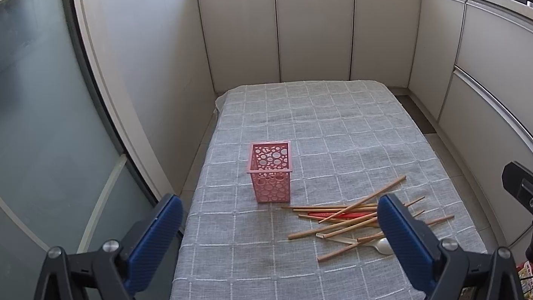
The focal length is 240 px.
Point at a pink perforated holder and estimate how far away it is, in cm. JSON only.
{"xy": [270, 171], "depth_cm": 35.4}
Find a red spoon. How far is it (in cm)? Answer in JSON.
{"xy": [342, 216], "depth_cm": 37.8}
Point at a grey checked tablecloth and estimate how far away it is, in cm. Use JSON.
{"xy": [320, 126], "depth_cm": 61.0}
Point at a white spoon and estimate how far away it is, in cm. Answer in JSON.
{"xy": [381, 246], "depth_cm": 32.1}
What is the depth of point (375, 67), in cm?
115.5
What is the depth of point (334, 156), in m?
0.518
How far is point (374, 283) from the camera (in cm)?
28.3
